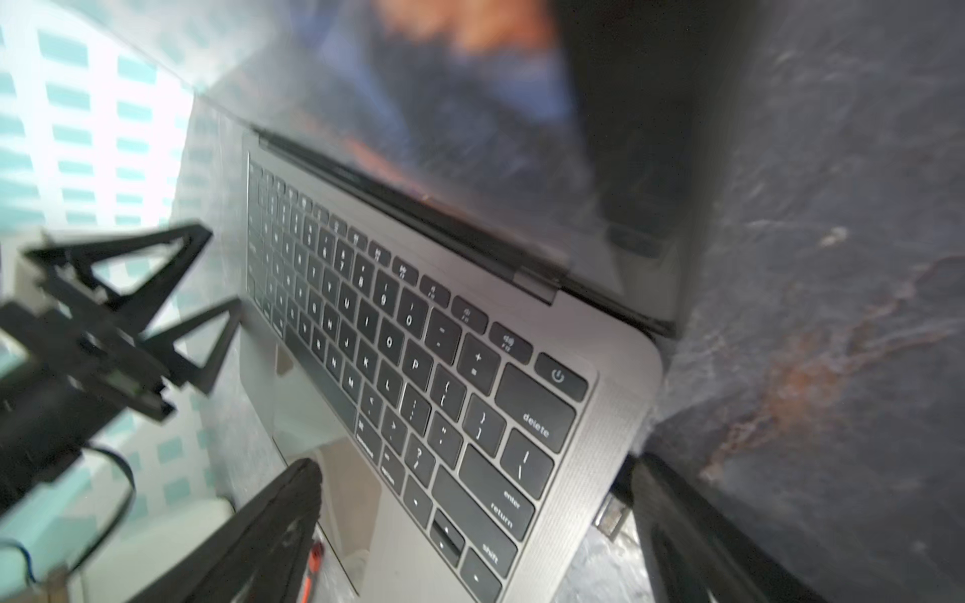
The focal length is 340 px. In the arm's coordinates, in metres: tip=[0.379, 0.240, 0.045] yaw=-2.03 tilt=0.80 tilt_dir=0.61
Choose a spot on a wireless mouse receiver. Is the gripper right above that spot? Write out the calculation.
Wireless mouse receiver: pixel (610, 514)
Going straight down, the gripper lands at: (534, 441)
Offset right in the image ≈ 0.026 m
Offset up in the image ≈ -0.014 m
Image right, in the arm's axes = (cos(yaw), sin(yaw)) = (cos(-2.03), sin(-2.03)) = (-0.443, -0.896)
Image up, in the arm's axes = (-sin(yaw), cos(yaw)) = (0.896, -0.443)
Move = offset right × image right + offset up × image up = 0.026 × (-0.443, -0.896) + (-0.014) × (0.896, -0.443) = (-0.024, -0.017) m
Target = tip + move = (0.379, 0.240) + (-0.024, -0.017) = (0.355, 0.223) m
Distance to move = √((-0.024)² + (-0.017)²) = 0.029 m
Lined up (within 0.02 m)? 0.029 ≥ 0.02, so no
